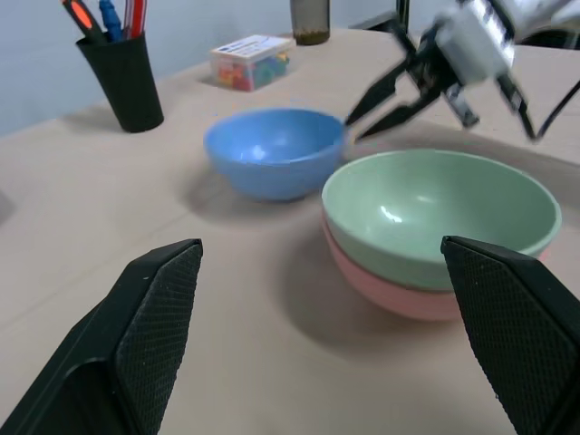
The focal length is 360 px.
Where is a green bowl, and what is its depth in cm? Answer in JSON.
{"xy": [391, 203], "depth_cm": 28.3}
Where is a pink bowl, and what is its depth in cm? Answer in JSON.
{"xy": [415, 304], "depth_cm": 19.2}
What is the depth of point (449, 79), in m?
0.290
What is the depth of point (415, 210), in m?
0.281
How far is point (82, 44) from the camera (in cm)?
46.5
